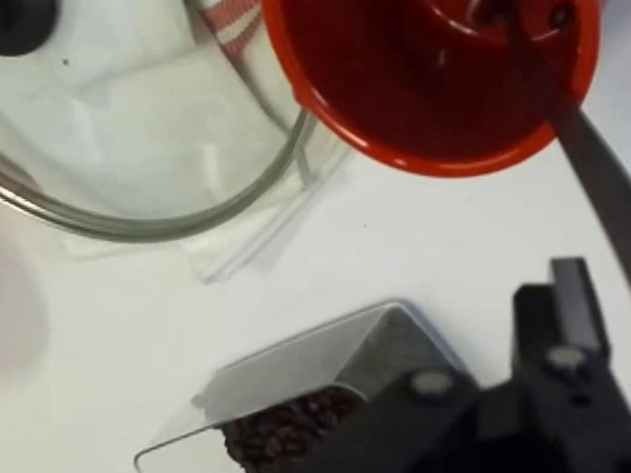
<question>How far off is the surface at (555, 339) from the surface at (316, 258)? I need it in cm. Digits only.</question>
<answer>27.3</answer>
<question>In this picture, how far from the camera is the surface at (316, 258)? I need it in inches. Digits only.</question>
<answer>16.0</answer>
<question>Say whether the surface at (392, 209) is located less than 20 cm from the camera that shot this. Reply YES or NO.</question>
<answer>NO</answer>
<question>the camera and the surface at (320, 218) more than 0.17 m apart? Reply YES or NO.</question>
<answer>YES</answer>
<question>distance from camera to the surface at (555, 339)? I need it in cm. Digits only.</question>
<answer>13.8</answer>
